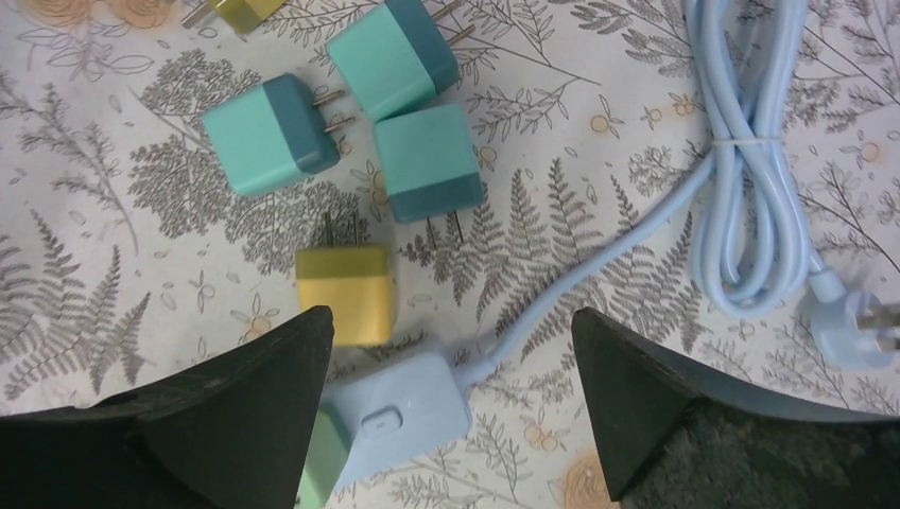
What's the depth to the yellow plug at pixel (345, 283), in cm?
20.2
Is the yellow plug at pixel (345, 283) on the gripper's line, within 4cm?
nope
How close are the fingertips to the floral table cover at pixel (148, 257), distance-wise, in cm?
17.2
